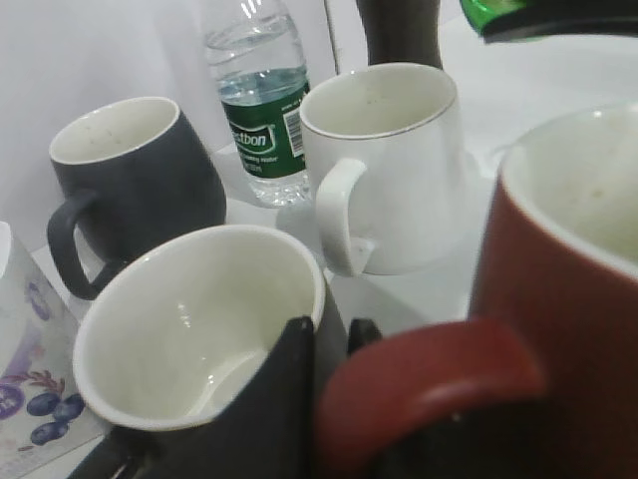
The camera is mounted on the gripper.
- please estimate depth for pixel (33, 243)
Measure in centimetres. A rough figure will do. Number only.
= 36
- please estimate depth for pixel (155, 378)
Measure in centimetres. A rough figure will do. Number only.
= 18
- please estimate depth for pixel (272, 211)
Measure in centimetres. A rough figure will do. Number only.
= 34
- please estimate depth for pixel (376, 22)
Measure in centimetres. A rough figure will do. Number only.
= 34
